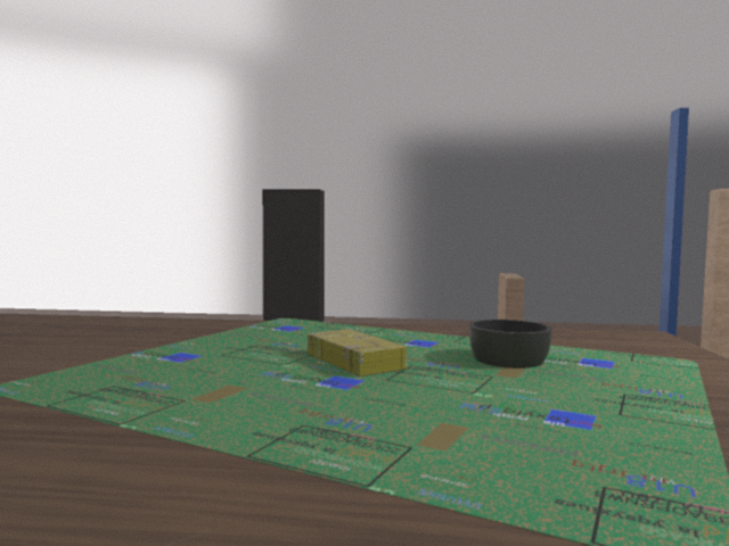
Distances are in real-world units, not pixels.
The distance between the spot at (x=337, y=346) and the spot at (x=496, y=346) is 13.9 centimeters.
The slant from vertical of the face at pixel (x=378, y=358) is 0 degrees.
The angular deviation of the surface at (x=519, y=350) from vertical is 9 degrees.
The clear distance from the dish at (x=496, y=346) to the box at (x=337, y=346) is 6.9 centimeters.
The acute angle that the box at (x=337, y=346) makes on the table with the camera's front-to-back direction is 33 degrees.
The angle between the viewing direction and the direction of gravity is 85 degrees.
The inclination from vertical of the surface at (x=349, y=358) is 0 degrees.
